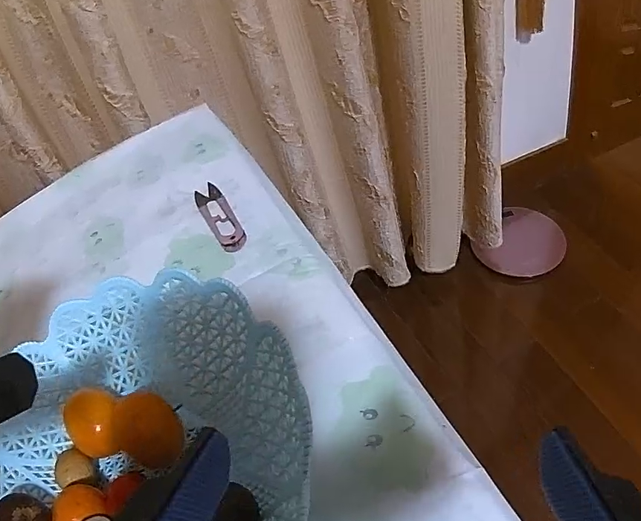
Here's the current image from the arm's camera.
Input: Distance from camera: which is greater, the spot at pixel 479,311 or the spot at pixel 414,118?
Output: spot at pixel 479,311
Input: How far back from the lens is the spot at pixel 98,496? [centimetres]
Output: 18.4
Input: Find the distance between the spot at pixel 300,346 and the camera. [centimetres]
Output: 24.9
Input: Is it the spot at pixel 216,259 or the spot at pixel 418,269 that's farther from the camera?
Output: spot at pixel 418,269
